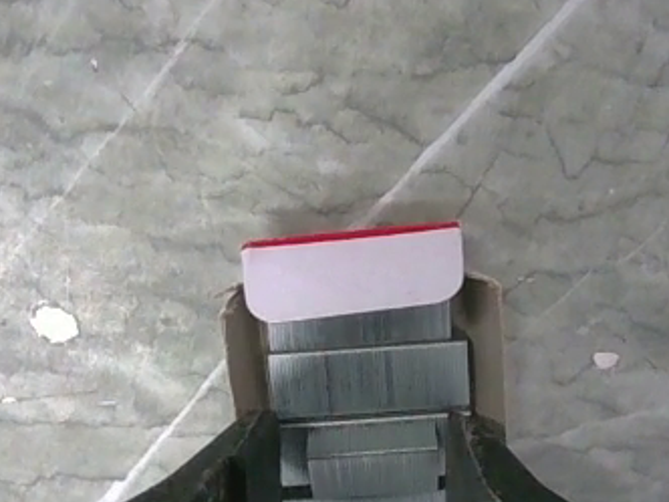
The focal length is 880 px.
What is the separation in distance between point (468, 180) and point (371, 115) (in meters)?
0.019

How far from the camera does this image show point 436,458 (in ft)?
0.497

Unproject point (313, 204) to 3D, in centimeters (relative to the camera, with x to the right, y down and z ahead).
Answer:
(-0.3, -0.8, 14.9)

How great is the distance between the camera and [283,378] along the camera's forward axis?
0.149m

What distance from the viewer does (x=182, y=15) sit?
142 millimetres

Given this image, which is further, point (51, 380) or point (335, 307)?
point (51, 380)

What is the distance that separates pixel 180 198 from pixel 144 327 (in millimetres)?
24

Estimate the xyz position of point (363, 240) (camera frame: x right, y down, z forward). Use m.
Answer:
(0.005, -0.001, 0.134)

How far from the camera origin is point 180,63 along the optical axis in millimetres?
144

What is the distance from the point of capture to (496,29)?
141 millimetres

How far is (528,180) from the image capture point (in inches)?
5.76

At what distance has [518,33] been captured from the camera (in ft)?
0.461

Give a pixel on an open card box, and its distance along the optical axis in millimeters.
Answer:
[488,347], 145 millimeters

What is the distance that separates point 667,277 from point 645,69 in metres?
0.036

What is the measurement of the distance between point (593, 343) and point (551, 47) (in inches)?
2.04

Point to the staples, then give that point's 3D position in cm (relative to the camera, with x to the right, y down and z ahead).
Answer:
(361, 384), at (0.5, 2.3, 14.8)

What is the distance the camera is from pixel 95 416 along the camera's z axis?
6.35 inches
